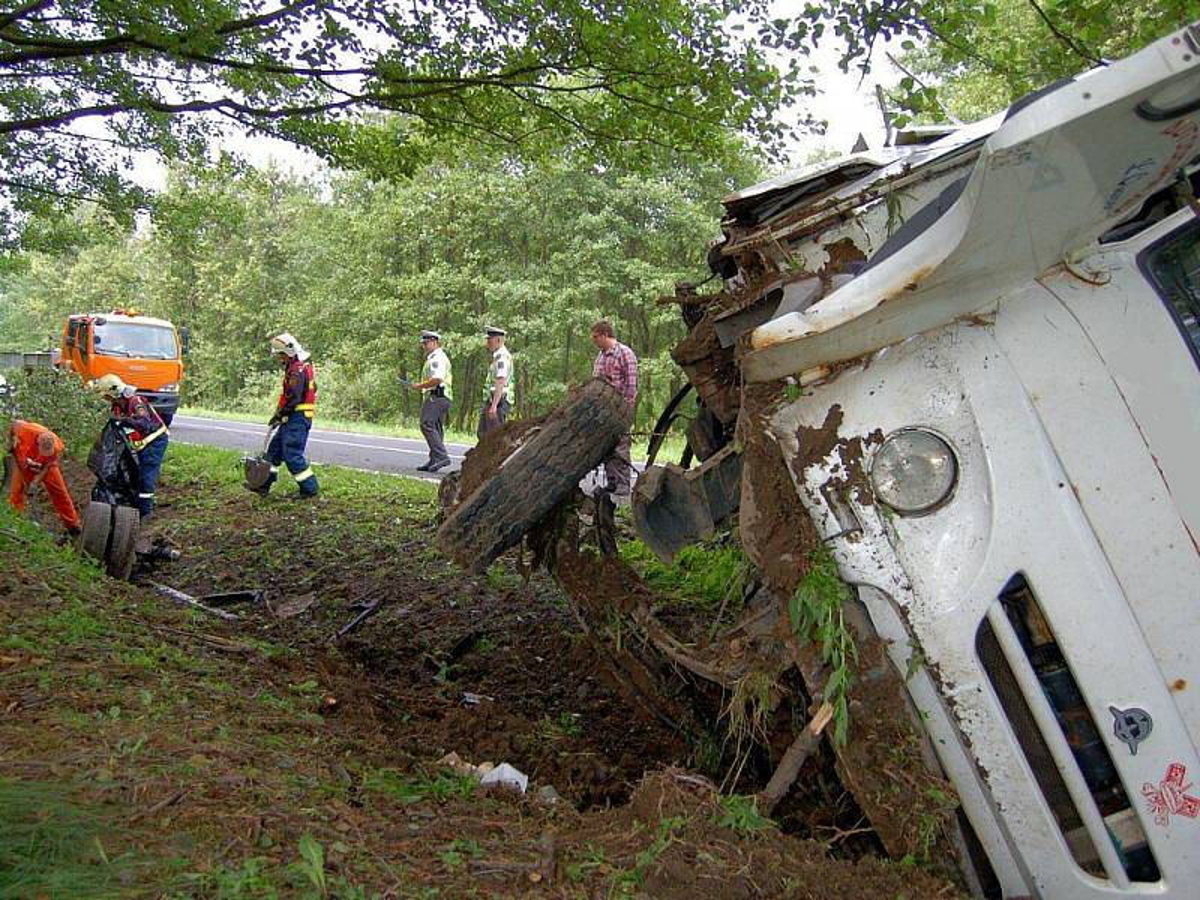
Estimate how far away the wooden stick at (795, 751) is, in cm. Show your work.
Edges: (831, 704), (761, 810)
True span ≈ 33.5 cm
Span in pixels = √((831 − 761)² + (810 − 704)²) = 127 px
Focal length ≈ 930 px
Depth = focal length × true span ÷ span in pixels = 930 × 33.5 ÷ 127 = 245.3 cm
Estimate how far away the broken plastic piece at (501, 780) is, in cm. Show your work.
Edges: (480, 775), (528, 786)
True span ≈ 16.5 cm
Span in pixels = √((528 − 480)² + (786 − 775)²) = 49 px
Depth = focal length × true span ÷ span in pixels = 930 × 16.5 ÷ 49 = 313.2 cm
